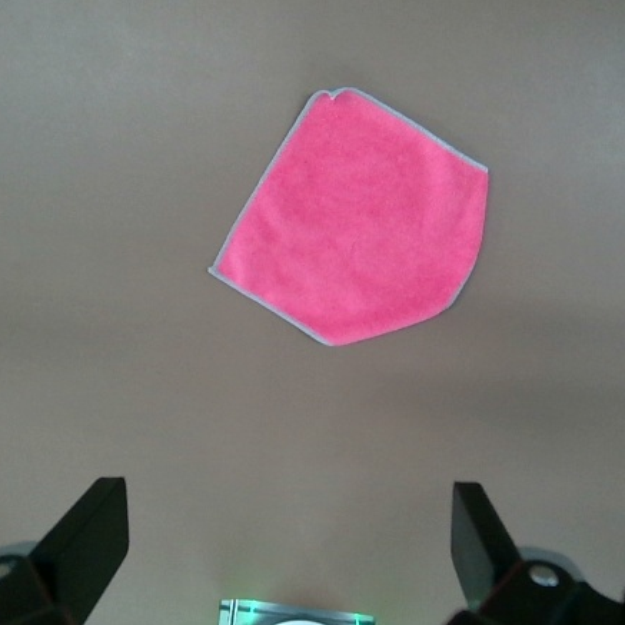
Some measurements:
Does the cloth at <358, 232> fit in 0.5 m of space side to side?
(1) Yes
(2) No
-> 1
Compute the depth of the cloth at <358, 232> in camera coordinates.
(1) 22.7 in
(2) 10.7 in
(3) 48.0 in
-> 1
